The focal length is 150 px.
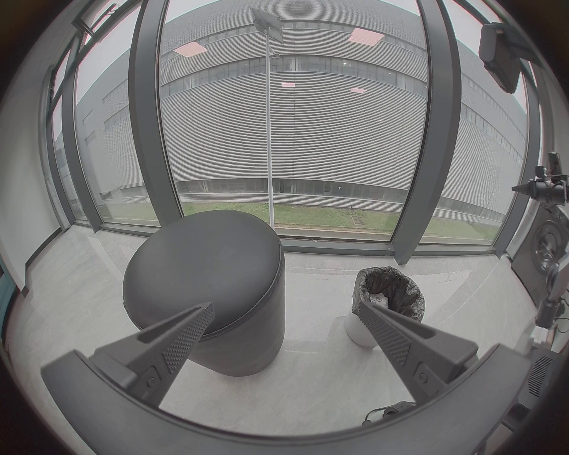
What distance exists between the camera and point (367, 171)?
2.120ft

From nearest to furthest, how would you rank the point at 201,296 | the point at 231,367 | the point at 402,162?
the point at 201,296
the point at 231,367
the point at 402,162

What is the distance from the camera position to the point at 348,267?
0.781m

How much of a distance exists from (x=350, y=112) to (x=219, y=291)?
734 mm

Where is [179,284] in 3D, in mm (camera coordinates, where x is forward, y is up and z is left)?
(200, -84, 162)

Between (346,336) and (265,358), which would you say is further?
(346,336)

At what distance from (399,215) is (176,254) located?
1000 millimetres

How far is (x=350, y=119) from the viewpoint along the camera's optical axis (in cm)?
52.3

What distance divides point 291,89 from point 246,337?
0.768 metres

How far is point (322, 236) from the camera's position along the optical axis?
35.36 inches

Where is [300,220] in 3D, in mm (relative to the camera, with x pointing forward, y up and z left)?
(841, 48, -87)

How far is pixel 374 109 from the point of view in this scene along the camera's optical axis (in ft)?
1.577

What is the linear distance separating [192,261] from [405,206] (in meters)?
0.954

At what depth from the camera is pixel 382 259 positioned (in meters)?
0.826

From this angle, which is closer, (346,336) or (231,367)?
(231,367)

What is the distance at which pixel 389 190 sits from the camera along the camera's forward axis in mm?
681

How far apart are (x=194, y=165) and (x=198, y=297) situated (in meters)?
0.736

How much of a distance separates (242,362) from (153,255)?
28.2cm

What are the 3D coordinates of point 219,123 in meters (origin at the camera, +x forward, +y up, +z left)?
(0.566, 0.466, 0.290)

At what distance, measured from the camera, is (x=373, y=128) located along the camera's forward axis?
529 millimetres

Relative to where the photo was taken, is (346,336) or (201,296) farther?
(346,336)

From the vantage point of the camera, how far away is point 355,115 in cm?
50.9

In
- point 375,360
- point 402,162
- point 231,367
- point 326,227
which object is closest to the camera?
point 231,367
